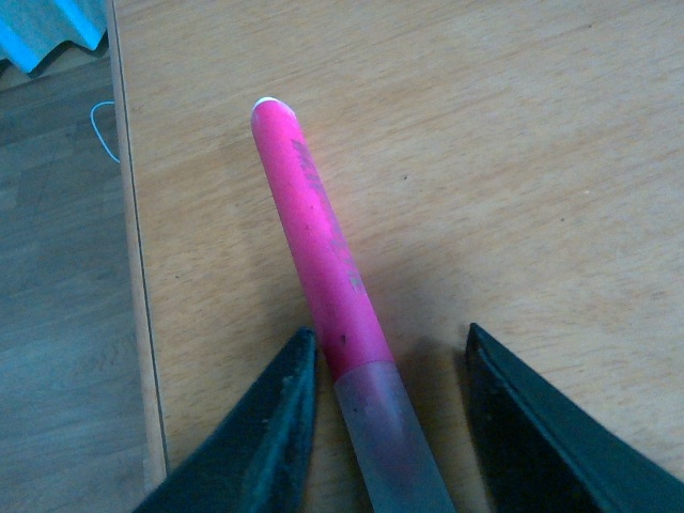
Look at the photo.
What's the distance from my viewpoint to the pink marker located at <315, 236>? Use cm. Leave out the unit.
10.8
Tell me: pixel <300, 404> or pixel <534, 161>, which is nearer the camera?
pixel <300, 404>
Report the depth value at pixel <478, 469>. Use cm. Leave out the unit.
8.9
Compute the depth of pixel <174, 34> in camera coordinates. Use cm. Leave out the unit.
19.0
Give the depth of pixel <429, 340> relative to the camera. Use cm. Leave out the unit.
10.4
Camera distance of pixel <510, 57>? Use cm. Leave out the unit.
14.5
